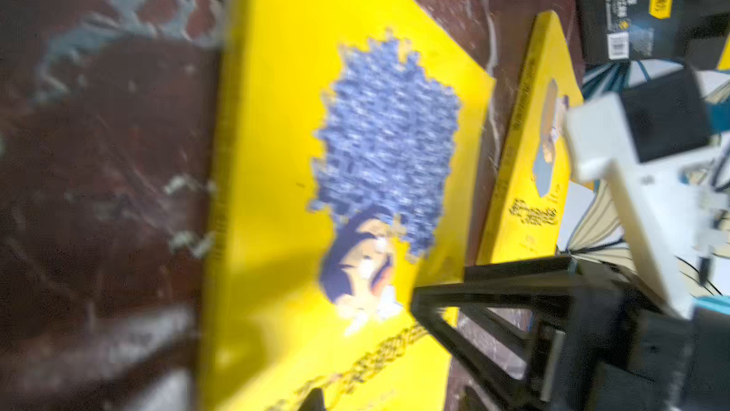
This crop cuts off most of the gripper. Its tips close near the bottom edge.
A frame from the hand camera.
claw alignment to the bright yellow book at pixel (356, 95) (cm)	left: 1.3 and up: 7.7
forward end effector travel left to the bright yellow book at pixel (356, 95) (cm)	6.2
